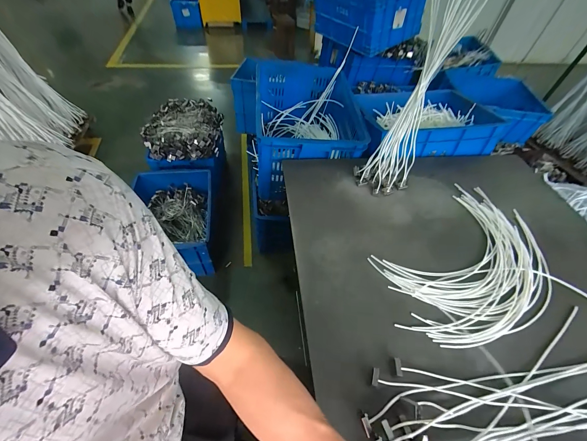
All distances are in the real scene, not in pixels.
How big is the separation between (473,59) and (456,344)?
1411mm

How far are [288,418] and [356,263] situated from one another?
41.7 centimetres

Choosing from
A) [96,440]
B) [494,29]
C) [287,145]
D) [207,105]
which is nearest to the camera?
[96,440]

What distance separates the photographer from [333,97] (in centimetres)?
121.6

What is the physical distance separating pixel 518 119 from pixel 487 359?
1150mm

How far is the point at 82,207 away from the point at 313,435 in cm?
35.0

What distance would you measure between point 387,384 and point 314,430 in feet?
0.84

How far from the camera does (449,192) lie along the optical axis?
840mm

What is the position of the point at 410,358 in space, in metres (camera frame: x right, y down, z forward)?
(0.250, 0.294, 0.553)

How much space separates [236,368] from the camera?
13.30 inches

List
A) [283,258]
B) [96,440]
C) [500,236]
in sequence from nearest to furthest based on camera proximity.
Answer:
[96,440] < [500,236] < [283,258]

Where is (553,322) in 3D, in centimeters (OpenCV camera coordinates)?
(59.7, 23.3, 59.0)

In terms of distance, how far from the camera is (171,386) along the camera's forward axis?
1.179ft

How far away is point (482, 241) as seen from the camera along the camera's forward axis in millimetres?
712

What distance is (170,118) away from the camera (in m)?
1.58

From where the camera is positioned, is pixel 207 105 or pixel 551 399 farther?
pixel 207 105

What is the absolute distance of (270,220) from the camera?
129.9cm

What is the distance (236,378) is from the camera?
1.109 feet

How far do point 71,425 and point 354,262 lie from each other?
58.7cm

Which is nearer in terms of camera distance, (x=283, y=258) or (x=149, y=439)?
(x=149, y=439)

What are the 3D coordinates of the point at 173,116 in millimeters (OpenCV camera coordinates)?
(-730, -632, 1576)

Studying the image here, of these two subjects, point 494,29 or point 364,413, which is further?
point 494,29

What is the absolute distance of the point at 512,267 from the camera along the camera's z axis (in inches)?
26.34
